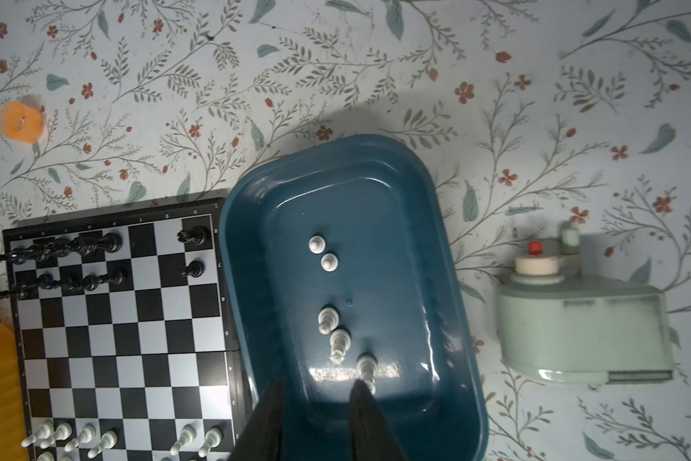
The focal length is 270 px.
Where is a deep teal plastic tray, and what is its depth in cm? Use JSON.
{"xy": [351, 191], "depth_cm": 25.6}
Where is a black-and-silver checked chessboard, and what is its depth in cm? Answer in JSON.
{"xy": [131, 361], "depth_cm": 29.1}
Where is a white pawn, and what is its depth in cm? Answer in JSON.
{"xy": [109, 437], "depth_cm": 29.1}
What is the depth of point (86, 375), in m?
0.302
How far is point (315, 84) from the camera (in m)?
0.264
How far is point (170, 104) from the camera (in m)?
0.293
